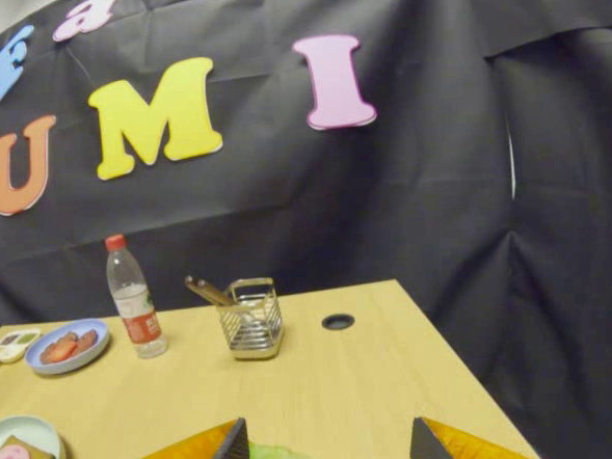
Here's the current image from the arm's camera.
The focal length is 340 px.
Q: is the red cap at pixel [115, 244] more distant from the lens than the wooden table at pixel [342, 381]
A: Yep.
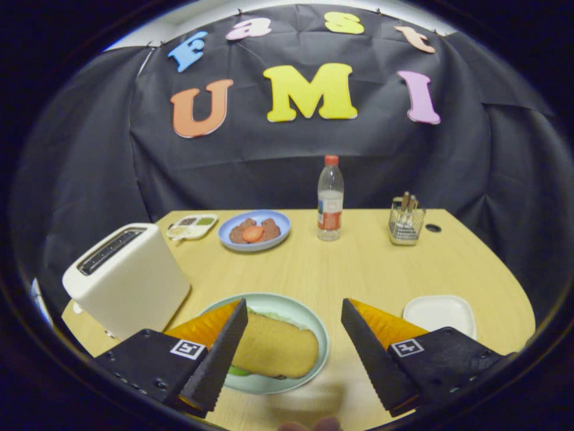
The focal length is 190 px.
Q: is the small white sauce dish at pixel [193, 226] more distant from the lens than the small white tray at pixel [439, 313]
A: Yep.
